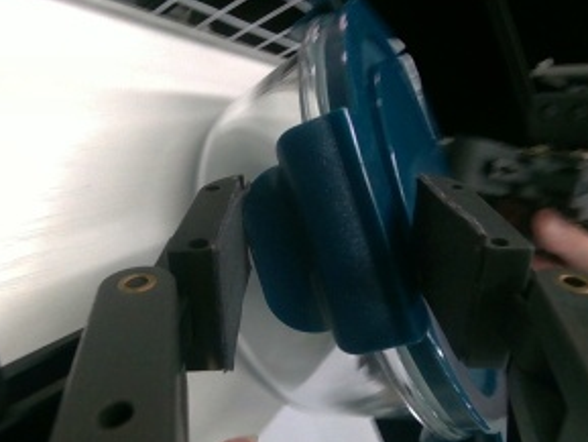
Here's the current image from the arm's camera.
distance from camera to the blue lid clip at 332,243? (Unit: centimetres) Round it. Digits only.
10
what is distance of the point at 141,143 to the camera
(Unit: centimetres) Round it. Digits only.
40
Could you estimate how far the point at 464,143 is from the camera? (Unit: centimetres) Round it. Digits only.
20
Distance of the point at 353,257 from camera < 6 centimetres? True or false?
false
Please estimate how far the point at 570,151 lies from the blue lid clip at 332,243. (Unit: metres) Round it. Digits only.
0.23
